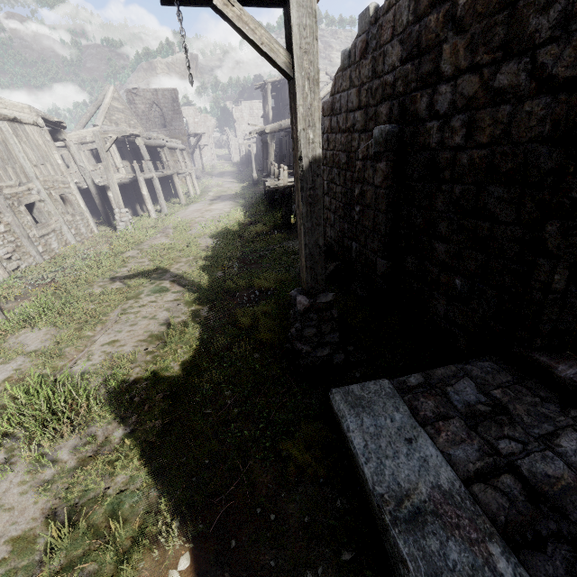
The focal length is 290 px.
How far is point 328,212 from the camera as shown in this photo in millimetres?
8836

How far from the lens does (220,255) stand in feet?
32.4

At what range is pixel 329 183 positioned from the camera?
8.38 metres

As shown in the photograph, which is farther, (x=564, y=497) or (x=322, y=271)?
(x=322, y=271)

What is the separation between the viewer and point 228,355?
503 cm

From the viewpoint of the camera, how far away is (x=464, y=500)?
221cm

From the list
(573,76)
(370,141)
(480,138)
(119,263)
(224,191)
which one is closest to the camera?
(573,76)

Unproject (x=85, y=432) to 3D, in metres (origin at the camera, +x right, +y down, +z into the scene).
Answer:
(-2.54, 1.80, 3.61)

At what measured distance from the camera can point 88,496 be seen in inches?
116

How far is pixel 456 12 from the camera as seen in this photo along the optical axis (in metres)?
3.41

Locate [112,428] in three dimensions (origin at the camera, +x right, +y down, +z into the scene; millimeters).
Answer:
(-2229, 1773, 3648)

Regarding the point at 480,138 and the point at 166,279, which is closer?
the point at 480,138

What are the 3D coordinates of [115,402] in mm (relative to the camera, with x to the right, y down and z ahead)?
(-2408, 1591, 4023)

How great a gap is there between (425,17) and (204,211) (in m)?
16.9

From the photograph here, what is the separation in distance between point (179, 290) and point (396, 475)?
6311 mm

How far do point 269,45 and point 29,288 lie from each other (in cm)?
992

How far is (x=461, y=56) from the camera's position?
3469mm

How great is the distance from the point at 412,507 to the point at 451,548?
1.00 feet

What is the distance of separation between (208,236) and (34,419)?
9329 mm

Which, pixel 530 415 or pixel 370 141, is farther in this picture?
pixel 370 141

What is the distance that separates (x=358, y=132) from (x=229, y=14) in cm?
407

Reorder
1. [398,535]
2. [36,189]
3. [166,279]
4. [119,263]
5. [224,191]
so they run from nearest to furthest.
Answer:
[398,535]
[166,279]
[119,263]
[36,189]
[224,191]

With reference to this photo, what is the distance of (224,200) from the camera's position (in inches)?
937
